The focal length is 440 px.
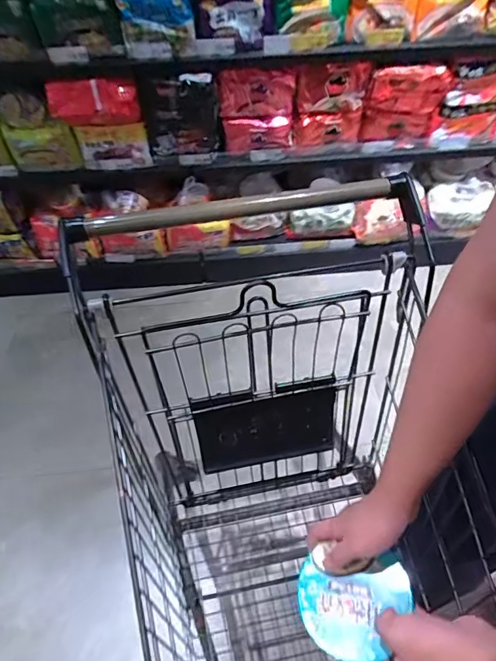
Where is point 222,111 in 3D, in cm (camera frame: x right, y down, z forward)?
(-6.8, -57.3, 115.3)

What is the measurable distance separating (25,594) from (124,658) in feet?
0.910

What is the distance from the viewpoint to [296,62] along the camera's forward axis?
3.511 ft

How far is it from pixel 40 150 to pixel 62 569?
3.459ft

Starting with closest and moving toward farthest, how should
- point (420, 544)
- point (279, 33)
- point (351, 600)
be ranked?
1. point (351, 600)
2. point (420, 544)
3. point (279, 33)

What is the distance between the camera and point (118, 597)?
1.002 m

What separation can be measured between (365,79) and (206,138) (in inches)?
17.06

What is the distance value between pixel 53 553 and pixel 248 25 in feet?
4.331

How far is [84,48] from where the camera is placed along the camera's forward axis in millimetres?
1014

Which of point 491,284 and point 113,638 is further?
point 113,638

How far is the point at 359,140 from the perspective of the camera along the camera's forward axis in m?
1.253

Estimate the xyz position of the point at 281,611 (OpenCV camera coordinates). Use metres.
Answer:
(0.053, 0.437, 0.686)

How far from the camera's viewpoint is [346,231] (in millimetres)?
1483

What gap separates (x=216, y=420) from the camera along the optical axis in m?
0.650

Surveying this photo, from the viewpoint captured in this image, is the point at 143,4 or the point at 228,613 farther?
the point at 143,4

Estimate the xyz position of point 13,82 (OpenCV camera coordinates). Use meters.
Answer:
(-0.565, -0.599, 1.062)

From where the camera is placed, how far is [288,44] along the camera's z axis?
1.036m

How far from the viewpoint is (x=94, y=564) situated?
3.405 feet

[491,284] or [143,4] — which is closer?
[491,284]

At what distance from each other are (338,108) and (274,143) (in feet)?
0.621

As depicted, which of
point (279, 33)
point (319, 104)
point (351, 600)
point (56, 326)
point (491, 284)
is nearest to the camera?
point (491, 284)

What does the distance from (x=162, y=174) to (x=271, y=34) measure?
0.459 meters

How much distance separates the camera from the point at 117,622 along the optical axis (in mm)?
977
